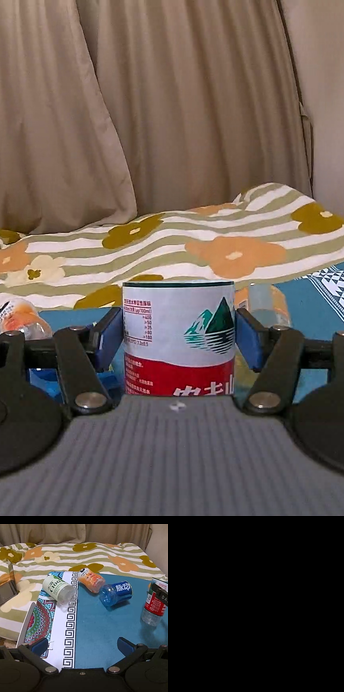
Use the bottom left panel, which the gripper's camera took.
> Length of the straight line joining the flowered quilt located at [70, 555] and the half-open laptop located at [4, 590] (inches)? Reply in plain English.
Taking depth into account, the flowered quilt located at [70, 555] and the half-open laptop located at [4, 590] are 25.9 inches apart.
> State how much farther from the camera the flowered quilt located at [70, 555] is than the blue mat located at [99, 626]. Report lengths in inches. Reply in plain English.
The depth gap between the blue mat located at [99, 626] and the farther flowered quilt located at [70, 555] is 25.8 inches.
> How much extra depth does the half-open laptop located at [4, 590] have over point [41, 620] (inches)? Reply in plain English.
The additional distance from the camera to the half-open laptop located at [4, 590], beyond point [41, 620], is 13.7 inches.
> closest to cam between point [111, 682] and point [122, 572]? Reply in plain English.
For point [111, 682] versus point [122, 572], closer to the camera is point [111, 682].
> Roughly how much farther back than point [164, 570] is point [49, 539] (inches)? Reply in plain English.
Point [49, 539] sits deeper in the scene than point [164, 570], by 10.3 inches.
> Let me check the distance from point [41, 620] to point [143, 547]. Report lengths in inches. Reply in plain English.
The Euclidean distance from point [41, 620] to point [143, 547] measures 63.2 inches.
